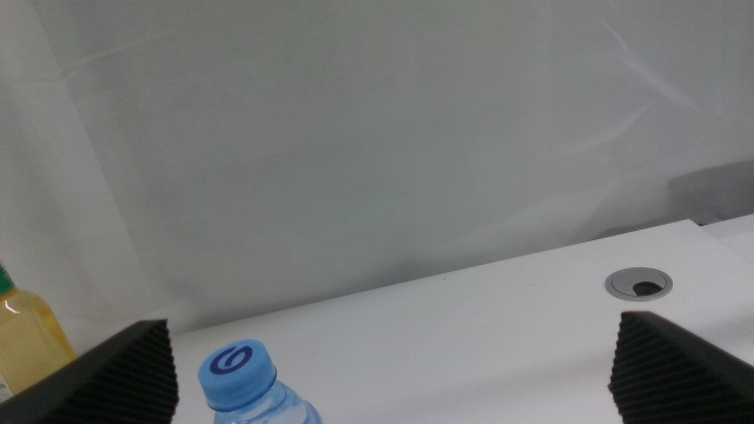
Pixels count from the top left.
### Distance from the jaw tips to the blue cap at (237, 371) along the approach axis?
8.7 cm

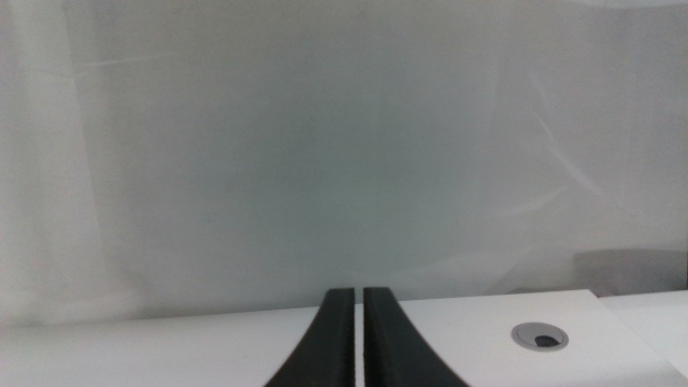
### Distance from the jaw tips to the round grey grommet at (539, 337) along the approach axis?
32.7 cm

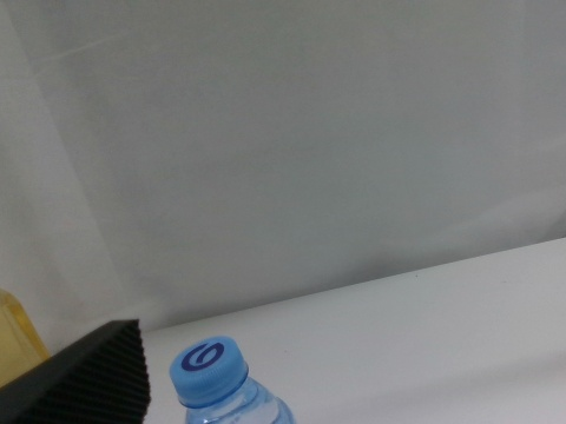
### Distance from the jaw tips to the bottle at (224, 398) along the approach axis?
8.3 cm

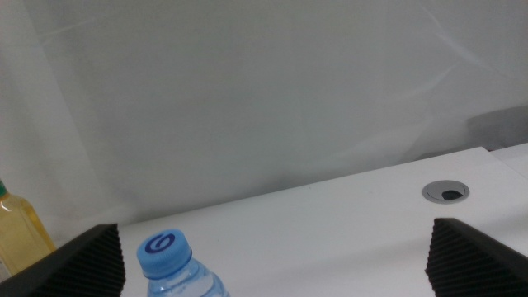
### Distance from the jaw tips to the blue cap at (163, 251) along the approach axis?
8.8 cm

